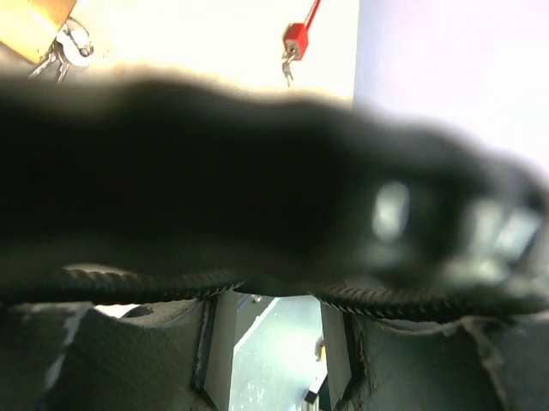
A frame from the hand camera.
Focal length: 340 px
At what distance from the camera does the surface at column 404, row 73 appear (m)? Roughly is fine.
0.64

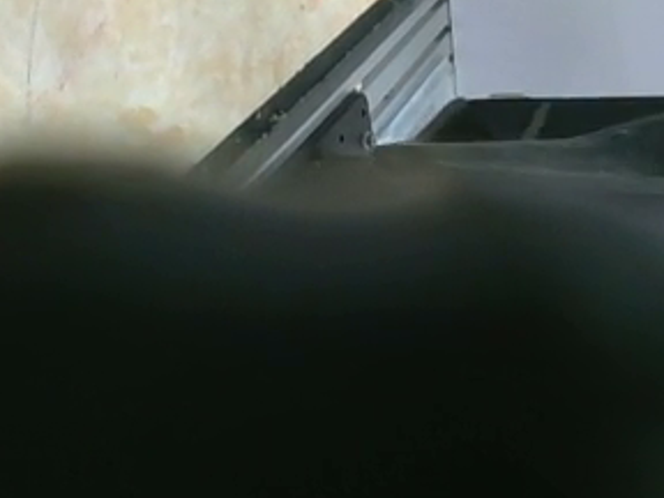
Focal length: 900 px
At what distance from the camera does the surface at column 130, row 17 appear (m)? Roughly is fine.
0.42

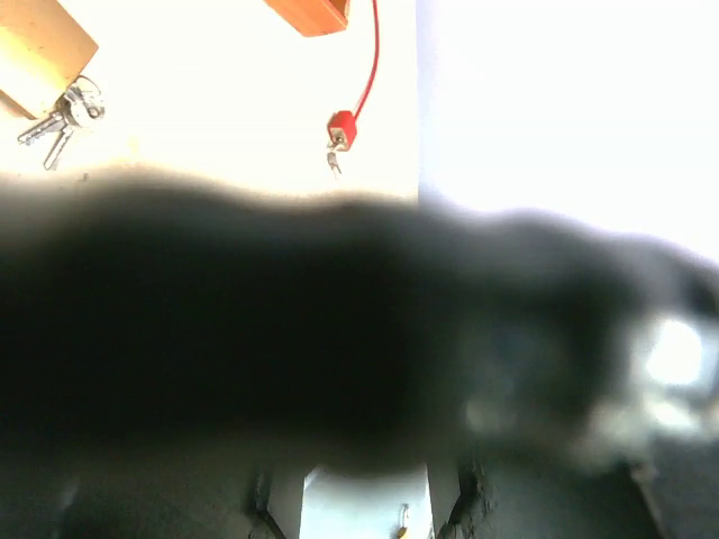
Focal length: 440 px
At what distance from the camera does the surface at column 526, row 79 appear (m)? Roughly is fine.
0.66

